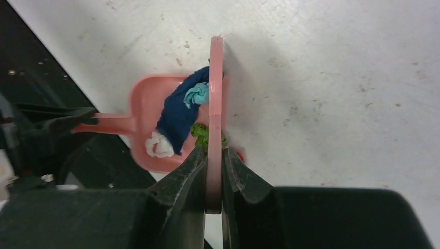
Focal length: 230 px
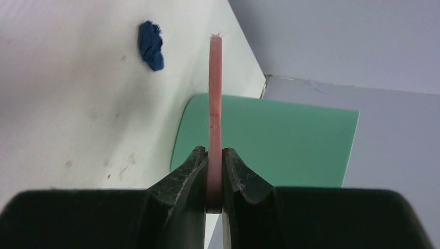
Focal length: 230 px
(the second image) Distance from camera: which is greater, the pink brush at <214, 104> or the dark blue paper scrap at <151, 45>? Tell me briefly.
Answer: The dark blue paper scrap is further.
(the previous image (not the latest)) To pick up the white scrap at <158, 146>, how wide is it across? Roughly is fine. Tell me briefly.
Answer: I'd put it at 36 mm.
